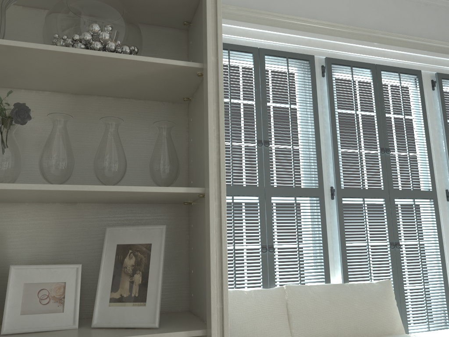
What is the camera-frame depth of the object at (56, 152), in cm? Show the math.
Edge pixels: (64, 113), (53, 184)
Physical size across the line of sight ≈ 23.0 cm
Size in the image = sqrt((64 - 53)^2 + (184 - 113)^2) = 72 px
Focal length ≈ 390 px
Depth = focal length * physical size / size in the image = 390 * 23.0 / 72 = 124.6 cm
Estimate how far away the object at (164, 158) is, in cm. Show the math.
Edge pixels: (164, 121), (164, 186)
Physical size across the line of sight ≈ 22.7 cm
Size in the image = 186 - 121 = 65 px
Depth = focal length * physical size / size in the image = 390 * 22.7 / 65 = 136.2 cm
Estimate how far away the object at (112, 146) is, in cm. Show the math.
Edge pixels: (110, 117), (110, 185)
Physical size across the line of sight ≈ 22.9 cm
Size in the image = 185 - 117 = 68 px
Depth = focal length * physical size / size in the image = 390 * 22.9 / 68 = 131.3 cm
